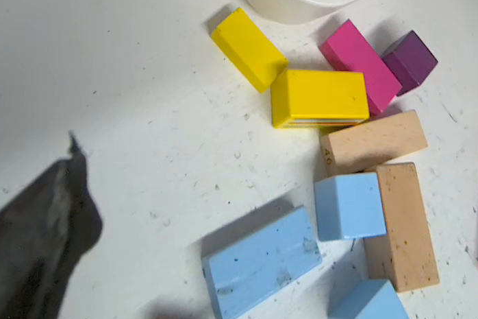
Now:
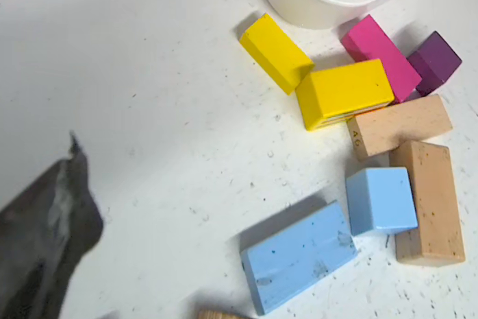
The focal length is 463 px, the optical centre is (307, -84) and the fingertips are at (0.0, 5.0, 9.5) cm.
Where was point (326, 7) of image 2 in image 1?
[302, 5]
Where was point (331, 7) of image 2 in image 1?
[308, 6]
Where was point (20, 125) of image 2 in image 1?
out of view
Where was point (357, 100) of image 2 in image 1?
[331, 109]
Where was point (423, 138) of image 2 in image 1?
[396, 157]
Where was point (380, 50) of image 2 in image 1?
[359, 60]
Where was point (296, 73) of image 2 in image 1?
[269, 70]
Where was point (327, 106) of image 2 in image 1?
[298, 108]
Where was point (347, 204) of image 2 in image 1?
[315, 208]
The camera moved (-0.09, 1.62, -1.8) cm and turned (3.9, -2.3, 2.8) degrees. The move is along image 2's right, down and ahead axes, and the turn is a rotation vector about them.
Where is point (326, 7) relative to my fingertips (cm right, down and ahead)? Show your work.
Match in image 1: (302, 5)
Lens distortion: small
Without the rotation = (302, 5) rotated by (-3.9, 2.3, -2.8) degrees = (326, 38)
Shift in y = 38 - 7 = 31 px
Pixels from centre = 38 - (-84) = 122 px
Depth = (focal length * move down - pixels from centre * move ahead) / shift = (463 * 1.62 - 122 * (-1.8)) / 31 = (750.06 - (-219.6)) / 31 = 969.66 / 31 = 31.3 cm
Right of the camera ≈ 1.3 cm
Down from the camera ≈ 5.8 cm
From the fingertips = (right, down, depth) - fingertips = (1.3, 5.8, 31.3) - (0.0, 5.0, 9.5) = (1.3, 0.8, 21.8) cm
If I closed now, would that point be between the fingertips? no
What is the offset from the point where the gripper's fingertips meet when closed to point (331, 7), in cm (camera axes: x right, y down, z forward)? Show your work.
Match in image 1: (308, 6)
Lens distortion: small
Without the rotation = (308, 6) rotated by (-3.9, 2.3, -2.8) degrees = (332, 39)
Shift in y = 39 - 7 = 32 px
Pixels from centre = 39 - (-84) = 123 px
Depth = (focal length * move down - pixels from centre * move ahead) / shift = (463 * 1.62 - 123 * (-1.8)) / 32 = (750.06 - (-221.4)) / 32 = 971.46 / 32 = 30.4 cm
Right of the camera ≈ 1.6 cm
Down from the camera ≈ 5.6 cm
From the fingertips = (right, down, depth) - fingertips = (1.6, 5.6, 30.4) - (0.0, 5.0, 9.5) = (1.6, 0.6, 20.9) cm
If I closed now, would that point be between the fingertips? no
